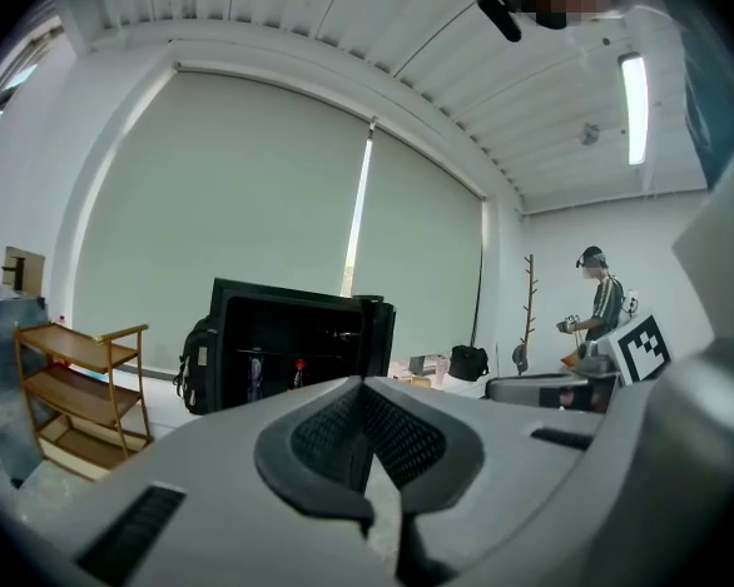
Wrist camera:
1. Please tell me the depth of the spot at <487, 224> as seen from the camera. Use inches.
About 84.6 in.
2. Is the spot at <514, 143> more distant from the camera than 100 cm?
Yes.
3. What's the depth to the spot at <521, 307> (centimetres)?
About 240.5 cm.
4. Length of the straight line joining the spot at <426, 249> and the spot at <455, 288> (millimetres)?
About 579 mm.
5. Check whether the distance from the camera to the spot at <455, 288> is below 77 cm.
No.
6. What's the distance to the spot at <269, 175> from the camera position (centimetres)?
About 96.9 cm.
